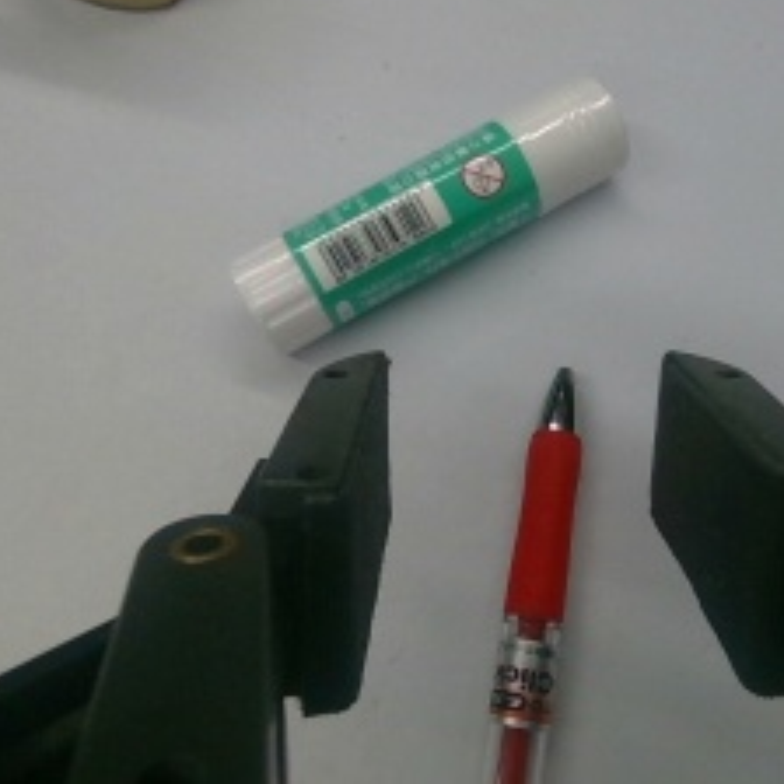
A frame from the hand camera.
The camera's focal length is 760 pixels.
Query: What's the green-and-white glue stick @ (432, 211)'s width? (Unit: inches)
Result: 1.0 in
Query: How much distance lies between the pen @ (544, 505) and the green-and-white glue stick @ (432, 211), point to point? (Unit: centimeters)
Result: 6.9 cm
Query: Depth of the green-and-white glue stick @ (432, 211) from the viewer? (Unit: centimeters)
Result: 17.0 cm
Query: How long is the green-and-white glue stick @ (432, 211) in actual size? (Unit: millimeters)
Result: 96 mm
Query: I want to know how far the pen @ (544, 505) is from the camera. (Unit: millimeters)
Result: 154 mm
